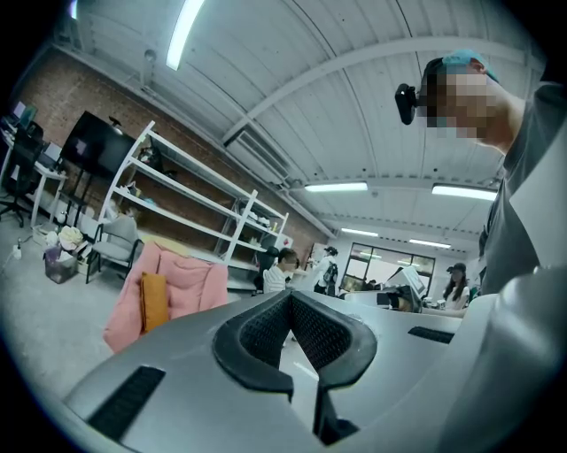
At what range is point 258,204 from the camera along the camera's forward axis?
263.0cm

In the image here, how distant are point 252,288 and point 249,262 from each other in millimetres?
765

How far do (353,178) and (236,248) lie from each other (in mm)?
2939

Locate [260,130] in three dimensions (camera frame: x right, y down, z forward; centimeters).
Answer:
(-40.8, -151.4, 181.7)

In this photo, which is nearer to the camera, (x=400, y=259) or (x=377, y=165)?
(x=377, y=165)

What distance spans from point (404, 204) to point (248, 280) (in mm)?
3971

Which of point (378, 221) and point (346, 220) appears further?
point (346, 220)

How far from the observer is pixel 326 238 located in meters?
6.01

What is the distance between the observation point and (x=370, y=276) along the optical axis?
4716 mm

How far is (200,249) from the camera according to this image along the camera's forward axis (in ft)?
7.53

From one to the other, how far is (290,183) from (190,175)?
7.508 ft

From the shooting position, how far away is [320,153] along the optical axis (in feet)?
6.93

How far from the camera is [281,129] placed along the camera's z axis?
1874 millimetres

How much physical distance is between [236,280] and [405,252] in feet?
19.21

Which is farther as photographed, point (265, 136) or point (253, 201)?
point (253, 201)

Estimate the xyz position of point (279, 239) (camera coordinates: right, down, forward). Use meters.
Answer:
(-0.147, 0.289, 3.020)

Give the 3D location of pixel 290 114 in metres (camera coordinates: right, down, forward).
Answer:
(0.058, -1.585, 1.562)

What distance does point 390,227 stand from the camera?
321.2cm

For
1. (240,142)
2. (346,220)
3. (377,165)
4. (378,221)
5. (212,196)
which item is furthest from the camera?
(346,220)

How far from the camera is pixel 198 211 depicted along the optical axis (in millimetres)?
2290

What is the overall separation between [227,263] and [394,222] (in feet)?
13.99

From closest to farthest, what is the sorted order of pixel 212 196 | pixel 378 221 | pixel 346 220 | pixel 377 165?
pixel 377 165, pixel 212 196, pixel 378 221, pixel 346 220

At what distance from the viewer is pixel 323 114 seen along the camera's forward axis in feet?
4.60
